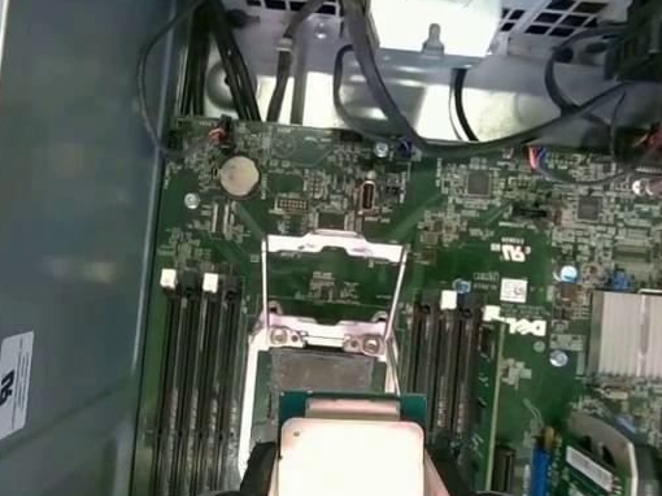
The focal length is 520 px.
Camera distance of the spot at (x=582, y=453), in cm? Tell me briefly. Answer: Close to 22.5 cm.
What distance separates the motherboard seen at (x=531, y=230) from the cpu seen at (x=347, y=482), in cm? Tell me briefly. Answer: They're about 17.3 cm apart.
Estimate depth: the motherboard seen at (x=531, y=230). Use cm. Tell me briefly. Answer: Its depth is about 26.9 cm.
How far do you reckon the spot at (x=493, y=318) is from the spot at (x=641, y=104), in cm? Tell me briefly. Answer: I get 13.6 cm.
depth from camera for the cpu seen at (x=347, y=482)
Use cm. Tell me briefly. Answer: Estimated at 15.1 cm.
What's the distance from my viewpoint to the spot at (x=493, y=318), in cm? Tell me briefly. Answer: Its depth is about 24.7 cm.
If I drew a straight line from the spot at (x=332, y=187) to the spot at (x=458, y=34), how long would it be, in cm? Tell me briefly. Answer: I'd say 10.3 cm.
